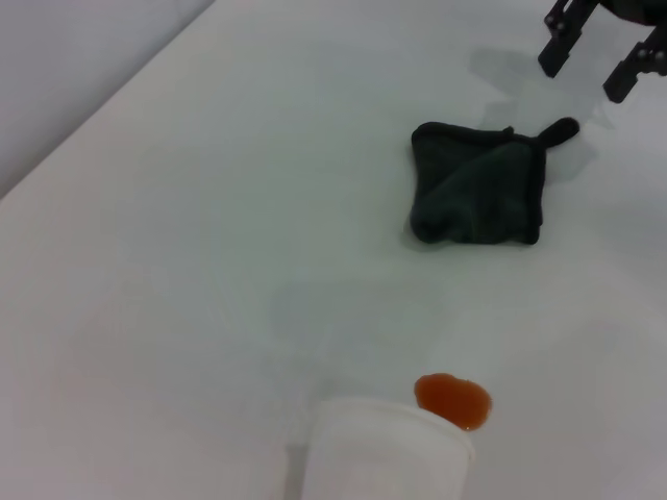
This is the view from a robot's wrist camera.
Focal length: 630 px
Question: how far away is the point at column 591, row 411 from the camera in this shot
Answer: 13.1 inches

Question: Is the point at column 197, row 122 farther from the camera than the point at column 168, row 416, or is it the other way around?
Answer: the point at column 197, row 122

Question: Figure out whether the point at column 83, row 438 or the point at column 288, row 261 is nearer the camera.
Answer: the point at column 83, row 438

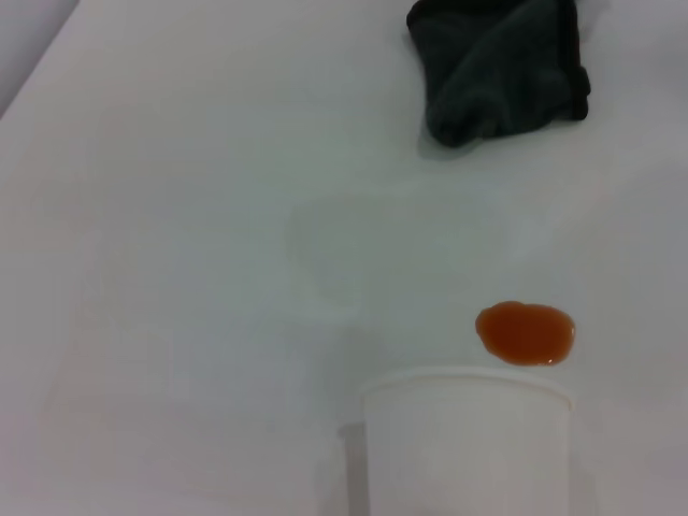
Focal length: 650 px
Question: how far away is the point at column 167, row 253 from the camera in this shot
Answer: 13.1 inches

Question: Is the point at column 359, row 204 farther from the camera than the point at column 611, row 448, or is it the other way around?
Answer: the point at column 359, row 204

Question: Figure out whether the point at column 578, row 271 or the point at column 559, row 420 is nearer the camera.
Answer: the point at column 559, row 420

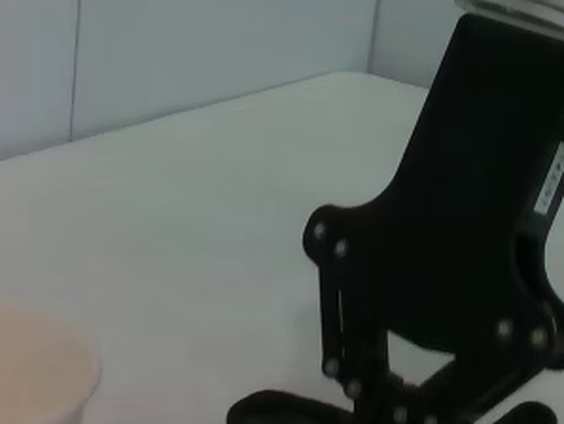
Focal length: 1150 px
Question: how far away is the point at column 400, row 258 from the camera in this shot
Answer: 12.8 inches

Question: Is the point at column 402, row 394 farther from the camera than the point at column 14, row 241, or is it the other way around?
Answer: the point at column 14, row 241

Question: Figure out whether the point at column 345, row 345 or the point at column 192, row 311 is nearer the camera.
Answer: the point at column 345, row 345

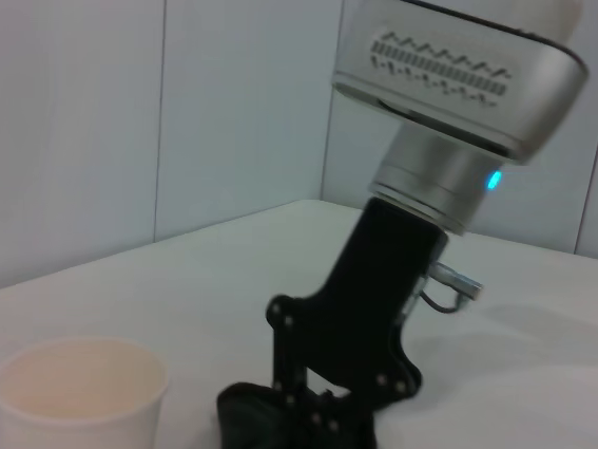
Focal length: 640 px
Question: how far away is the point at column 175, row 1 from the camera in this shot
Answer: 26.2 inches

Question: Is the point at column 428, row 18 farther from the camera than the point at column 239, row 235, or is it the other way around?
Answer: the point at column 239, row 235

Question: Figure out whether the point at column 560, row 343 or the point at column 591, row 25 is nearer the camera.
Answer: the point at column 560, row 343

